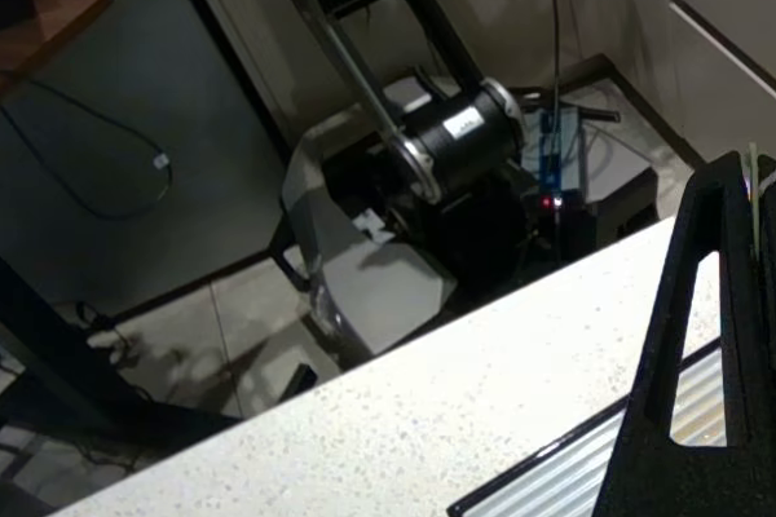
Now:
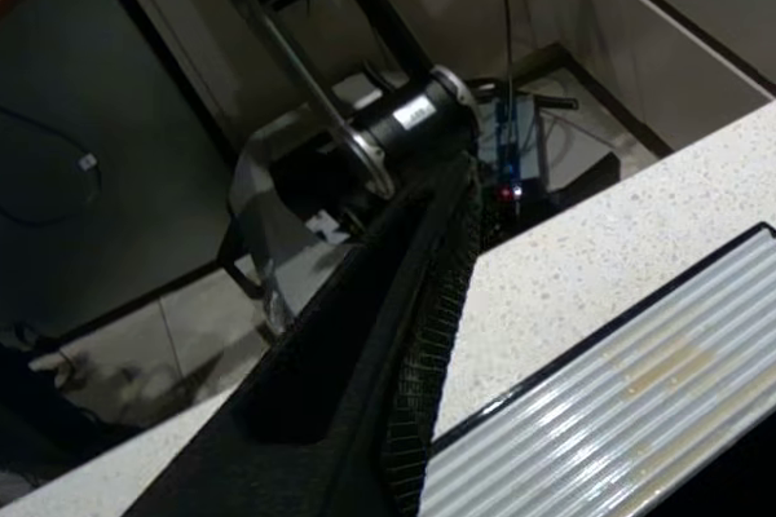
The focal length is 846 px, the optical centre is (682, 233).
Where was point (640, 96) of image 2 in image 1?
[680, 110]
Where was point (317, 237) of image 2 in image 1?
[363, 235]
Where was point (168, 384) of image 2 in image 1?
[215, 367]
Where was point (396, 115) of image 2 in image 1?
[446, 124]
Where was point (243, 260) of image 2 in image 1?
[292, 251]
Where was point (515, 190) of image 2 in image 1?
[555, 200]
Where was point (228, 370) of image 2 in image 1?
[272, 357]
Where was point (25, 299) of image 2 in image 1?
[86, 278]
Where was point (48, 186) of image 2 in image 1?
[113, 173]
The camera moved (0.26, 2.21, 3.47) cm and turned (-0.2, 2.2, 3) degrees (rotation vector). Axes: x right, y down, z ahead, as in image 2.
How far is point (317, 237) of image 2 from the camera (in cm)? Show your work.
Same point in image 1: (363, 235)
Lens distortion: small
Without the rotation = (363, 235) rotated by (0.2, -2.2, -3) degrees = (326, 250)
Parallax in y = 250 − 237 = 13 px
Pixels from centre = 250 − 233 = 17 px
Depth = (focal length × move down − pixels from centre × move ahead) / parallax = (846 × 2.21 − 17 × 3.47) / 13 = (1869.66 − 58.99) / 13 = 1810.67 / 13 = 139.3 cm
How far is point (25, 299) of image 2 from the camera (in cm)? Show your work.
Same point in image 1: (86, 278)
Lens distortion: too large to triangulate
Estimated depth ≈ 155.7 cm
